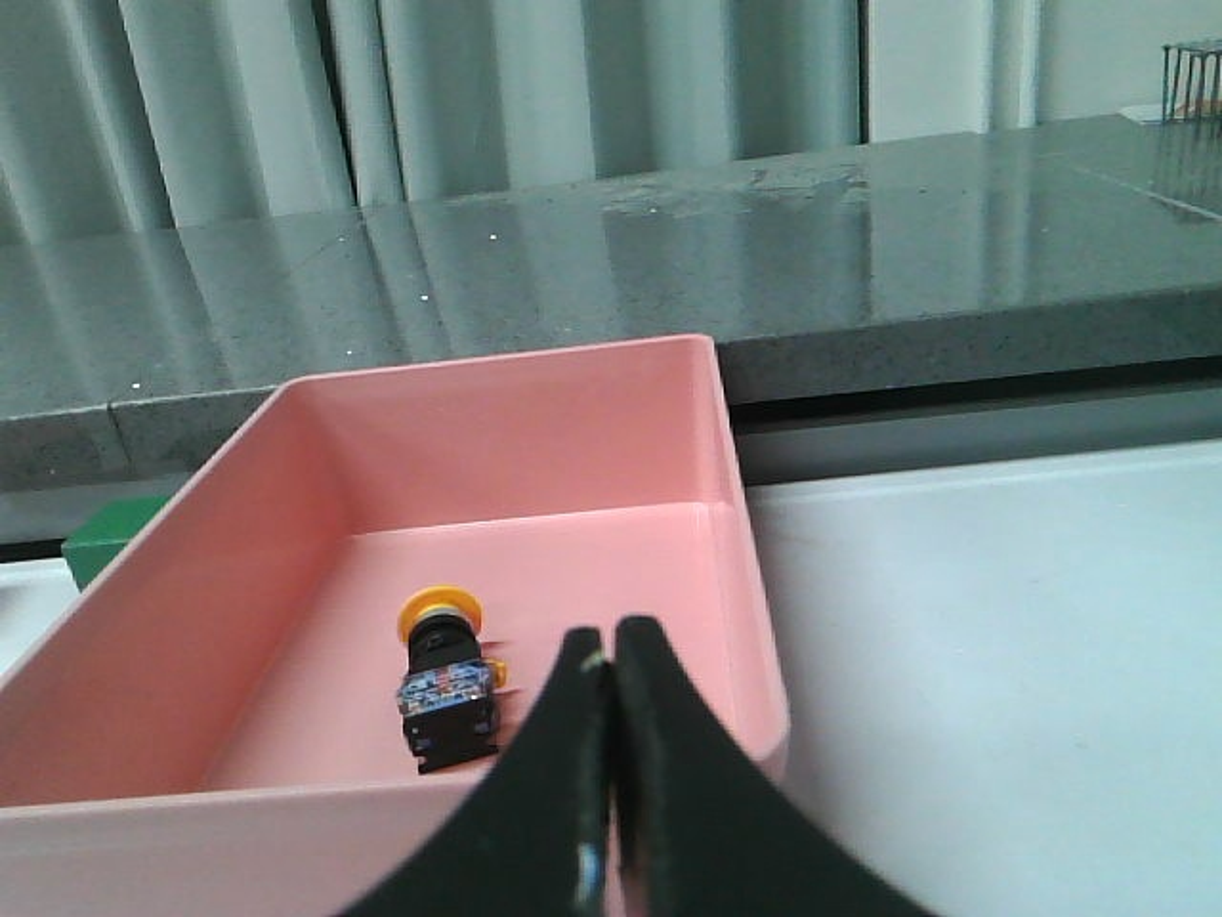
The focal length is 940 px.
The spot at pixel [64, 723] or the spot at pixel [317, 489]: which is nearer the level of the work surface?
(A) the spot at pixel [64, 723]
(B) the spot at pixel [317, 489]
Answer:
(B) the spot at pixel [317, 489]
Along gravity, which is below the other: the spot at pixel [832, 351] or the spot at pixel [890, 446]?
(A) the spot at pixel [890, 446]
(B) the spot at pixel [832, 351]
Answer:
(A) the spot at pixel [890, 446]
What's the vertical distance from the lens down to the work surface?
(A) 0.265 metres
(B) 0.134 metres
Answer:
(A) 0.265 metres
